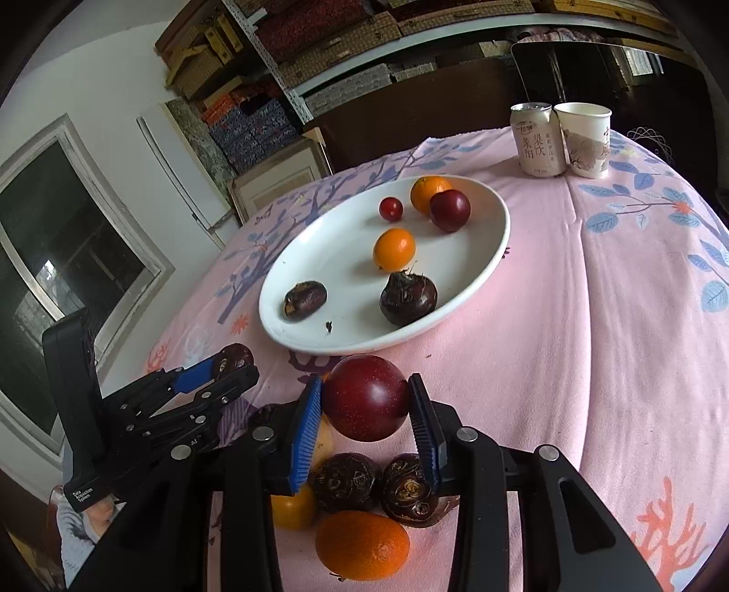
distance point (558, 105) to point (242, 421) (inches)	19
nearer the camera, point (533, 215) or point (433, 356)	point (433, 356)
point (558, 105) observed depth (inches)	8
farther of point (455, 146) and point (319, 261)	point (455, 146)
